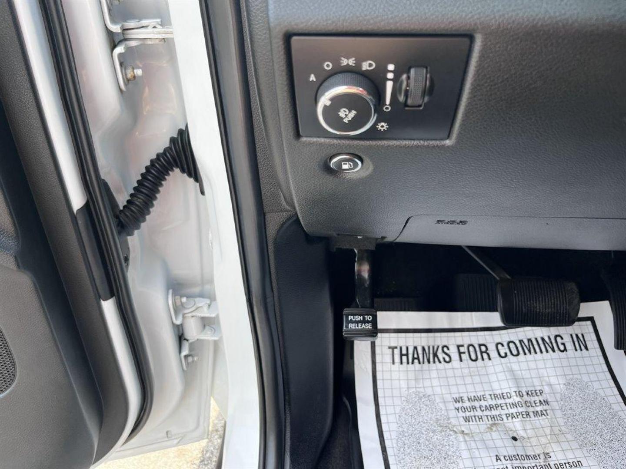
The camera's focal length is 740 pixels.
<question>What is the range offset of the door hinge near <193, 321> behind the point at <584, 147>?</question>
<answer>224 mm</answer>
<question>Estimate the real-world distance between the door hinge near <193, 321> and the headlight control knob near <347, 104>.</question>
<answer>331 mm</answer>
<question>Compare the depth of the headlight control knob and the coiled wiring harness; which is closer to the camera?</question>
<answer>The headlight control knob</answer>
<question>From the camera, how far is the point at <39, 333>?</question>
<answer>613 mm</answer>
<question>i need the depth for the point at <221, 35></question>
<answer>517 mm</answer>
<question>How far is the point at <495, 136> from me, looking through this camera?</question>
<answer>510 mm</answer>
